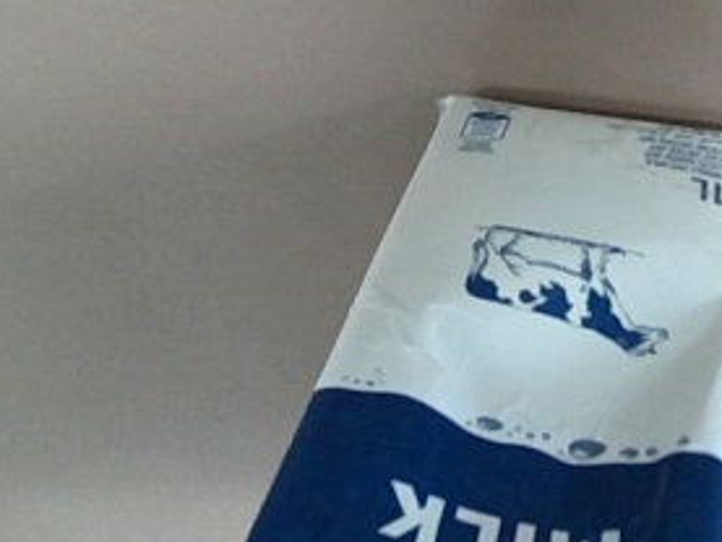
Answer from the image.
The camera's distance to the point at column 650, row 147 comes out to 234 millimeters.
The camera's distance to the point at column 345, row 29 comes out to 258 millimeters.
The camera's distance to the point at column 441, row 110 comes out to 257 millimeters.
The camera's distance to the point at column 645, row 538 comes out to 141 millimeters.
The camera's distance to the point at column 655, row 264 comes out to 196 millimeters.
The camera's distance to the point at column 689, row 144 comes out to 235 millimeters.
